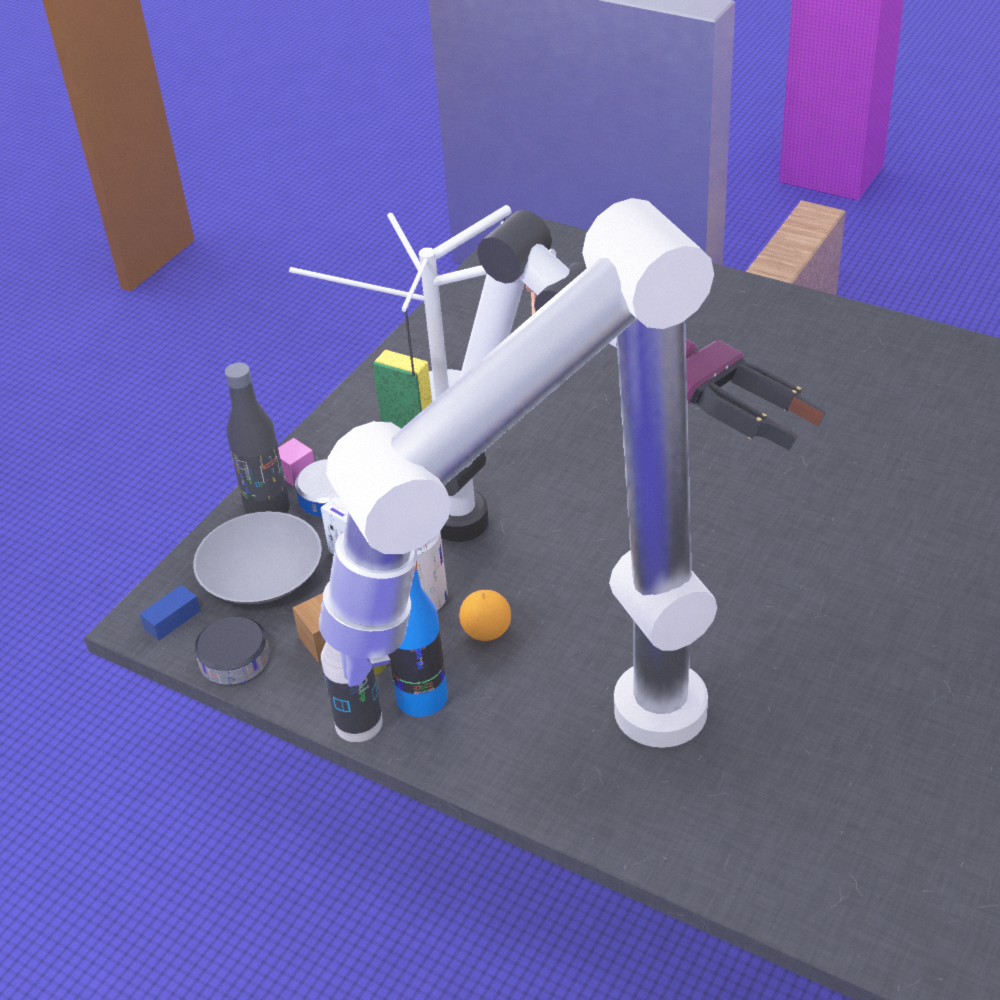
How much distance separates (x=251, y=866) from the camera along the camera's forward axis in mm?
2438

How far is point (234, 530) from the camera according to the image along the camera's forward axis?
77.52 inches

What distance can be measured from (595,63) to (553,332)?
6.457 ft

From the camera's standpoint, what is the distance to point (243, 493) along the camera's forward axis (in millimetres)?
1989

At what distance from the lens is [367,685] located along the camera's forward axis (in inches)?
66.28

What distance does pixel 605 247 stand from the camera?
1303 millimetres

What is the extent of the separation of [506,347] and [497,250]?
0.328 metres

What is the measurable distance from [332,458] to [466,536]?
0.647 m

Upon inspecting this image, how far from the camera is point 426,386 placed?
2005 millimetres

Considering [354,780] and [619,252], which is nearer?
[619,252]

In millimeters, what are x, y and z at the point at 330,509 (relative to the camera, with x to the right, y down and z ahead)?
(-211, 12, 1908)

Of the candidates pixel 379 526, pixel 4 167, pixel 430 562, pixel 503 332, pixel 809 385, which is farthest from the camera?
pixel 4 167

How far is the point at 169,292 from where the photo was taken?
11.952ft

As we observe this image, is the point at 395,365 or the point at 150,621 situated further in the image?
the point at 395,365

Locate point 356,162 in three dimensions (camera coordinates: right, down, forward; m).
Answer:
(-0.379, -0.890, 4.039)

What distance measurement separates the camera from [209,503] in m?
3.081

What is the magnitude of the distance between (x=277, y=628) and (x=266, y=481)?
0.206 metres

